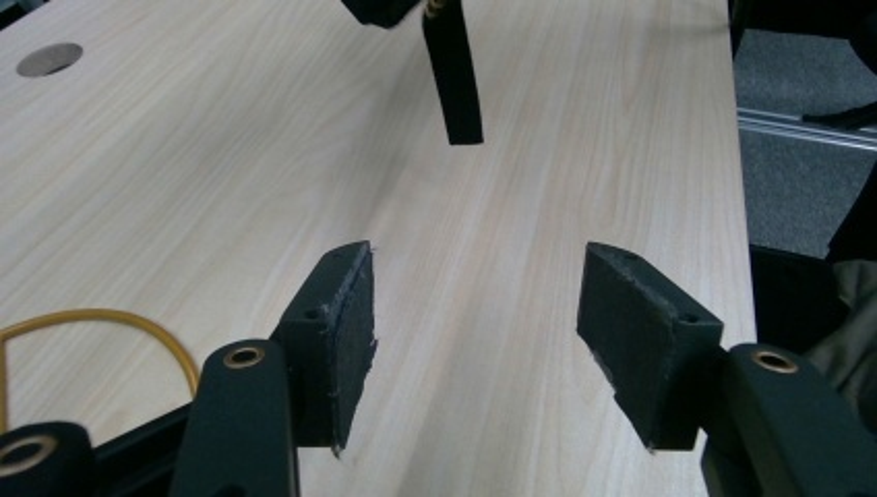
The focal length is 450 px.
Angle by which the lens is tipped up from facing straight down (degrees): 35
